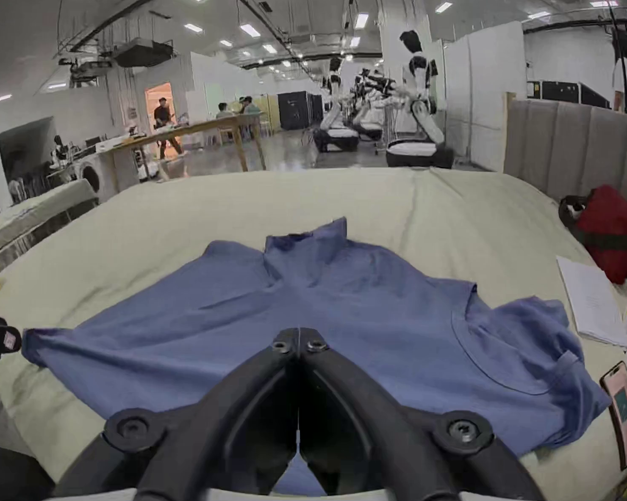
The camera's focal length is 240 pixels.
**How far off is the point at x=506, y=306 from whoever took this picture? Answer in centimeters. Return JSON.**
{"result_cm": 27.2}

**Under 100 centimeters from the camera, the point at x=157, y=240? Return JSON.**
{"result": true}

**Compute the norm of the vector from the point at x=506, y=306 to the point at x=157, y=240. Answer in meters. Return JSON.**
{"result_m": 0.726}

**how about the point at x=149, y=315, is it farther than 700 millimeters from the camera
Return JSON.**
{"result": false}

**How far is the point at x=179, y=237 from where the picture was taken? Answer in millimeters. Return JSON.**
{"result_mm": 527}

